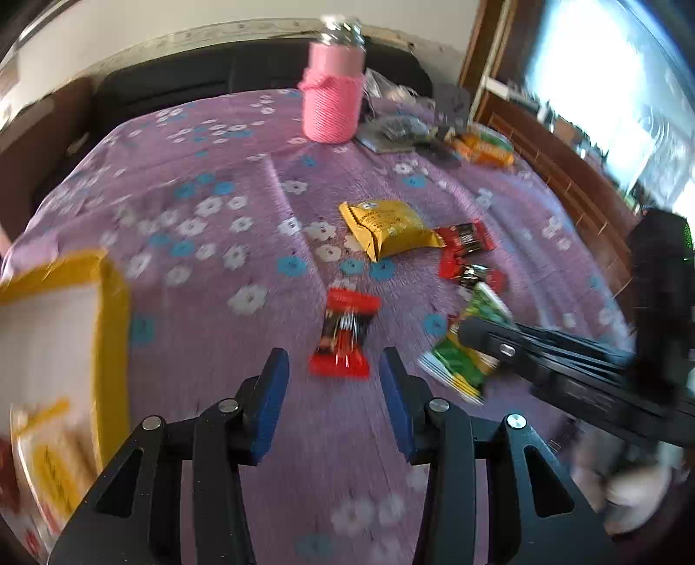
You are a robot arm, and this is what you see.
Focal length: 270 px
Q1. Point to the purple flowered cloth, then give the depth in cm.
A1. (196,217), 22.1 cm

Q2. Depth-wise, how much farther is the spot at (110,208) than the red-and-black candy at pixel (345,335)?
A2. 2.6 cm

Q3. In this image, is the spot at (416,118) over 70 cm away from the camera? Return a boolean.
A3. false

